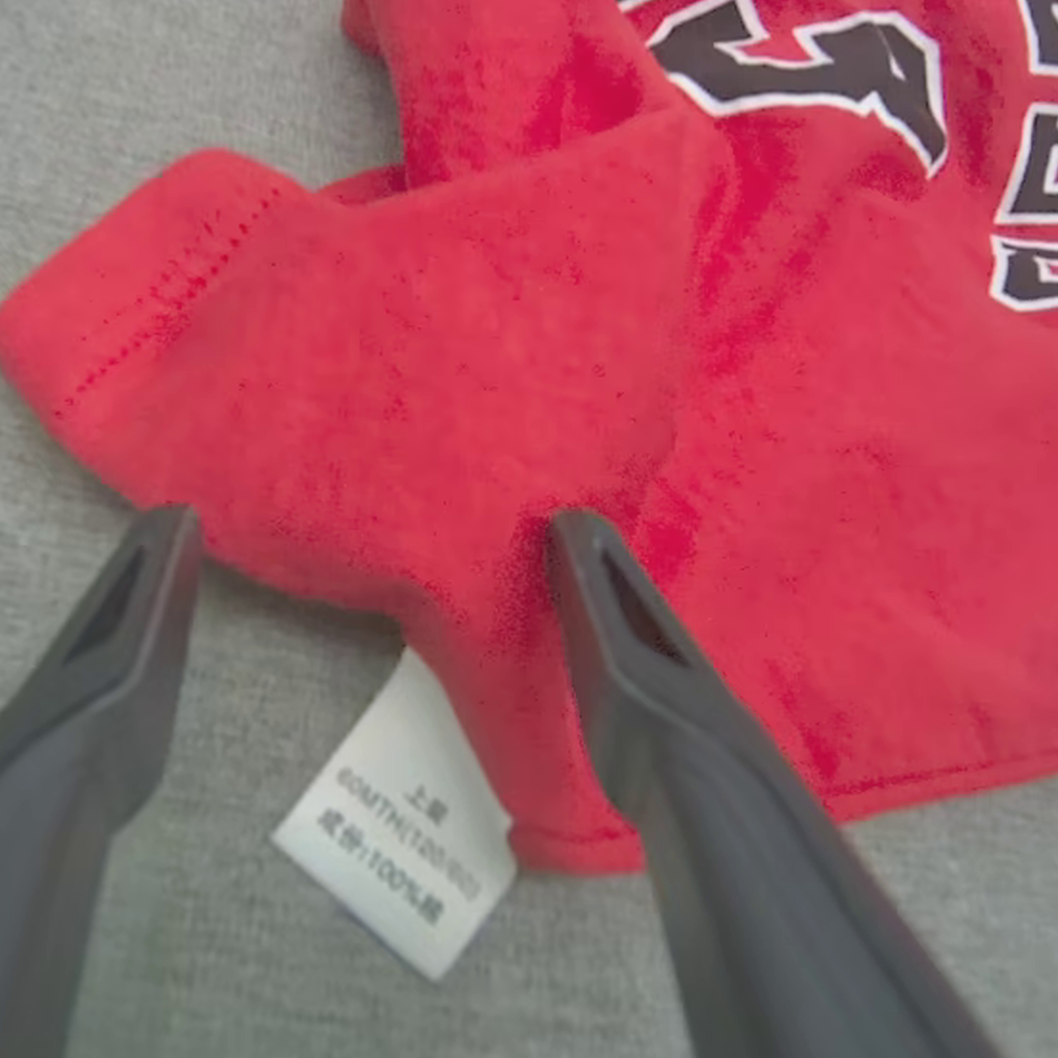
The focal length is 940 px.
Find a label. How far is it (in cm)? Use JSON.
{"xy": [396, 817], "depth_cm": 11.8}
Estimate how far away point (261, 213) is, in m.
0.135
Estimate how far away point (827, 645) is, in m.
0.139
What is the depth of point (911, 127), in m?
0.193
